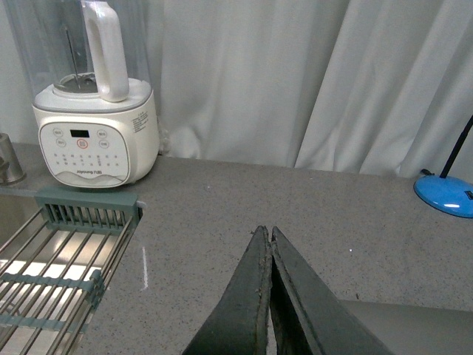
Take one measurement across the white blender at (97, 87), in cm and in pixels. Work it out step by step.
Real size ≈ 20.4 cm
Opposite edges: (34, 96), (149, 80)
Size in pixels = √((149 - 34)² + (96 - 80)²) = 116 px
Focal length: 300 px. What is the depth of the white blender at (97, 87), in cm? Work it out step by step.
Depth = focal length · real size / size in pixels = 300 · 20.4 / 116 = 52.8 cm
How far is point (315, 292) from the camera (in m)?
0.069
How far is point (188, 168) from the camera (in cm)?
66.9
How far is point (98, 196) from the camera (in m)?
0.564
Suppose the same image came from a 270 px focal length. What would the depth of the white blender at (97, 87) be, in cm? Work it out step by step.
Depth = focal length · real size / size in pixels = 270 · 20.4 / 116 = 47.5 cm
